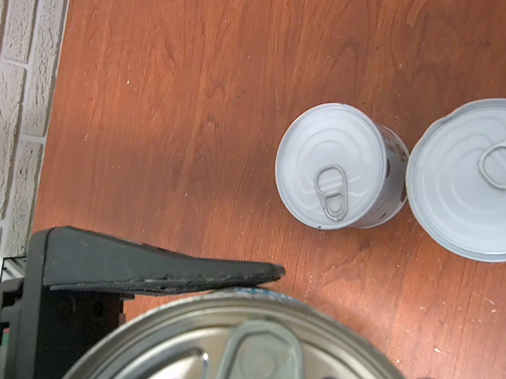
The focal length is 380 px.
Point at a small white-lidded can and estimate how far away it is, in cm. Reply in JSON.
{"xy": [342, 159], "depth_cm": 23.7}
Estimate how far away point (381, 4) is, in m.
0.289
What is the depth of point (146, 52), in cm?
47.1
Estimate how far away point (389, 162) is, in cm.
22.2
